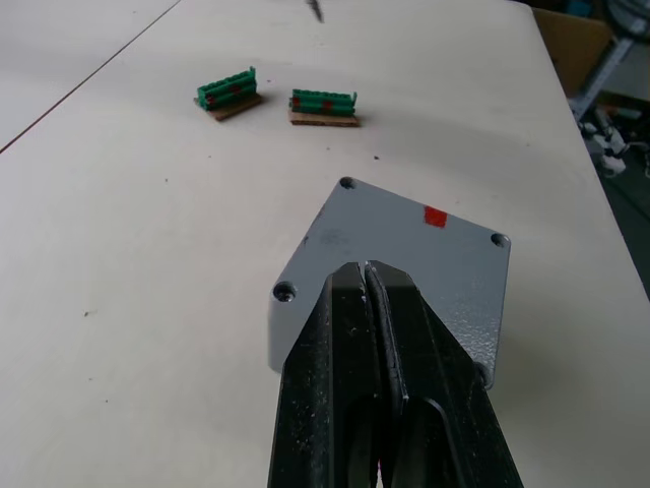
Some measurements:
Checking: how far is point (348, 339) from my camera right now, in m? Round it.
0.07
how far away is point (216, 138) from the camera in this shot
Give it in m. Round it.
0.26
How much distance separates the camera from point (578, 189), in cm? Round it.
29
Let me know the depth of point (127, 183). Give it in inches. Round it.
9
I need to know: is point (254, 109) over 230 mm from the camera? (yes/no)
yes
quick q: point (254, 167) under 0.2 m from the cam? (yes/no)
no
